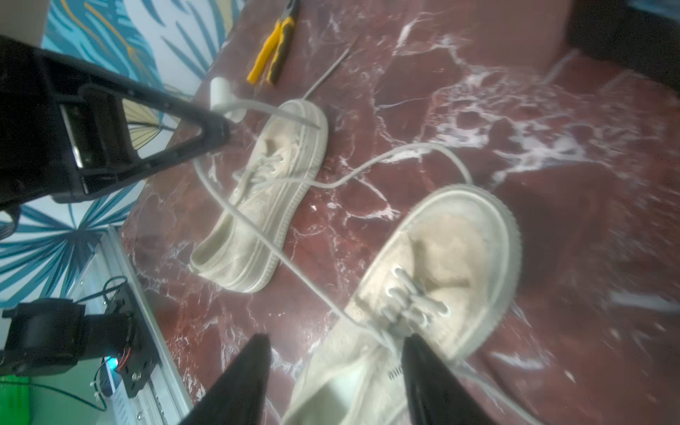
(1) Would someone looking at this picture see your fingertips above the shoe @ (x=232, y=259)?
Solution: No.
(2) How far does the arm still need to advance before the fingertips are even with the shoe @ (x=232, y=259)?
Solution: Approx. 154 millimeters.
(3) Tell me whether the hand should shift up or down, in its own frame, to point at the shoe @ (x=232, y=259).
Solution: Go down.
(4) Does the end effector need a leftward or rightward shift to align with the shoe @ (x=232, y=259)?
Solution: Left for the shoe @ (x=232, y=259).
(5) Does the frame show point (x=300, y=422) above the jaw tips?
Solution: No.
